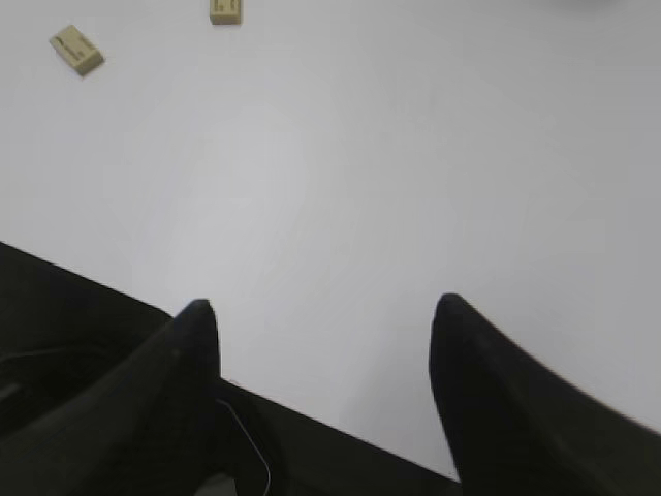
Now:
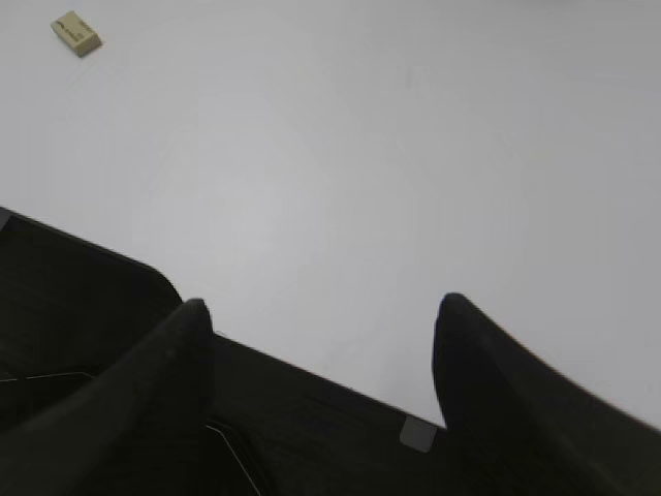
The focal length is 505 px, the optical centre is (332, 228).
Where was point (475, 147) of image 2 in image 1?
[500, 183]
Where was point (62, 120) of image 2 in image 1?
[65, 149]
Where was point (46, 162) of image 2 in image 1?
[51, 197]
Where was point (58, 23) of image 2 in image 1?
[57, 39]
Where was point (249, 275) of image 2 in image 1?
[263, 323]
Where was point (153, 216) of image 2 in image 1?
[163, 257]
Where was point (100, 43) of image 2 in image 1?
[102, 60]
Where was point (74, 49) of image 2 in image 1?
[75, 67]
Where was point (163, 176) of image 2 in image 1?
[173, 213]
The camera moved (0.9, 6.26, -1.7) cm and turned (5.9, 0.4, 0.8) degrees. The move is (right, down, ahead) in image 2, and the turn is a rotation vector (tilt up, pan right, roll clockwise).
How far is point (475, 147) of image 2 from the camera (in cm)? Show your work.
Match in image 1: (500, 183)
Lens distortion: small
Without the rotation = (500, 183) rotated by (-5.9, -0.4, -0.8) degrees = (495, 233)
Parallax in y = 233 − 147 = 86 px
Pixels from centre = 233 − 228 = 5 px
Depth = (focal length × move down − pixels from centre × move ahead) / parallax = (505 × 6.26 − 5 × (-1.7)) / 86 = (3161.3 − (-8.5)) / 86 = 3169.8 / 86 = 36.9 cm
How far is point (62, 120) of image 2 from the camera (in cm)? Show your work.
Match in image 1: (65, 149)
Lens distortion: small
Without the rotation = (65, 149) rotated by (-5.9, -0.4, -0.8) degrees = (63, 205)
Parallax in y = 205 − 120 = 85 px
Pixels from centre = 205 − 228 = -23 px
Depth = (focal length × move down − pixels from centre × move ahead) / parallax = (505 × 6.26 − (-23) × (-1.7)) / 85 = (3161.3 − 39.1) / 85 = 3122.2 / 85 = 36.7 cm
